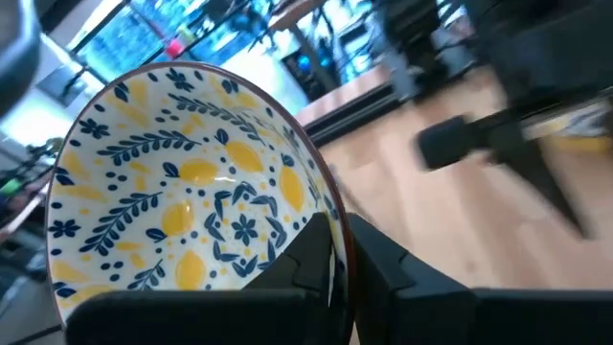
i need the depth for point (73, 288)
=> 14.7 cm
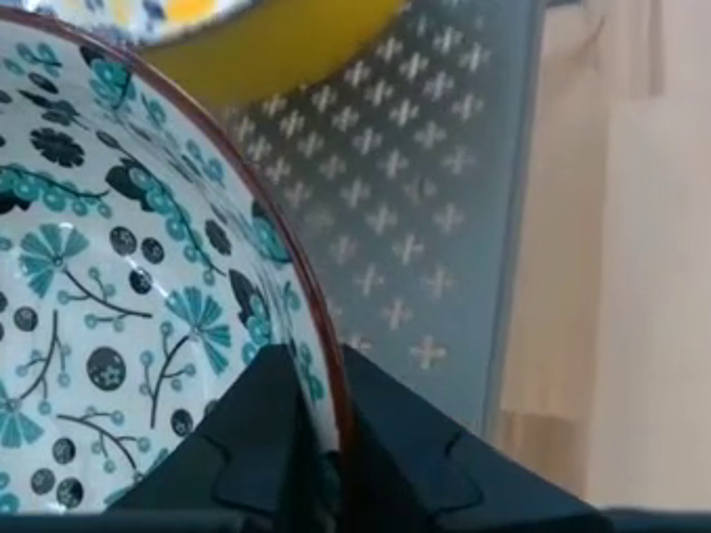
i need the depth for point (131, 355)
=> 13.1 cm
